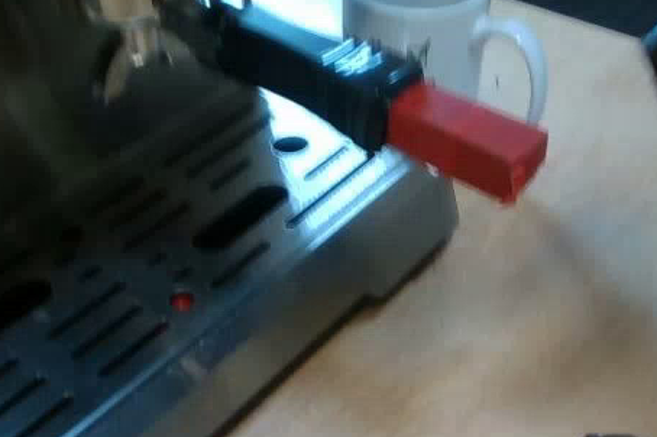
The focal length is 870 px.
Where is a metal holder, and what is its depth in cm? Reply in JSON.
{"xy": [306, 60], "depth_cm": 28.5}
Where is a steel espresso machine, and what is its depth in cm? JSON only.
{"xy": [132, 323], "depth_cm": 35.1}
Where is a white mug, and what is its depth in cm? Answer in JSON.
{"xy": [429, 12], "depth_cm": 45.2}
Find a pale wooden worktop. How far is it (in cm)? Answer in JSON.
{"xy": [537, 381], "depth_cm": 40.1}
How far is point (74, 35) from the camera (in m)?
0.377
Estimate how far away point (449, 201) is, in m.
0.440
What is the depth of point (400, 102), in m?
0.271
